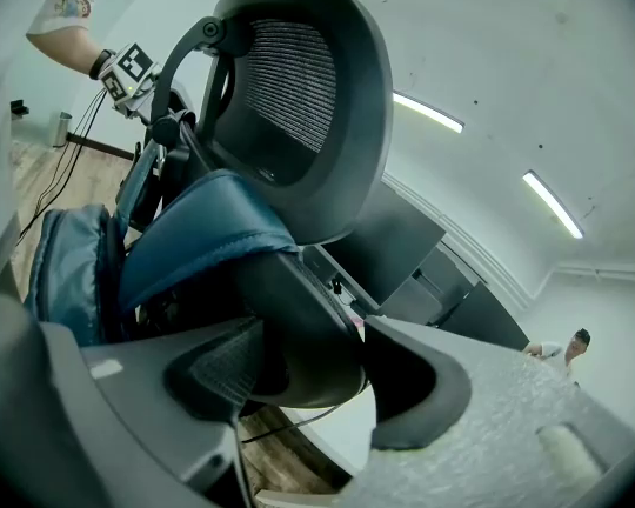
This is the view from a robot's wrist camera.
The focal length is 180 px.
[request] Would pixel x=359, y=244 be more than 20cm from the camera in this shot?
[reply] yes
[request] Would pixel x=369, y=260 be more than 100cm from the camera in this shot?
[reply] no
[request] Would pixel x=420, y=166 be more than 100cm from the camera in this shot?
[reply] yes
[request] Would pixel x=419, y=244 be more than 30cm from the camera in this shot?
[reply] yes
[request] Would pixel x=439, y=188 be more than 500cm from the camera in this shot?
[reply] no
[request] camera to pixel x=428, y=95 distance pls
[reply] approximately 182.5cm
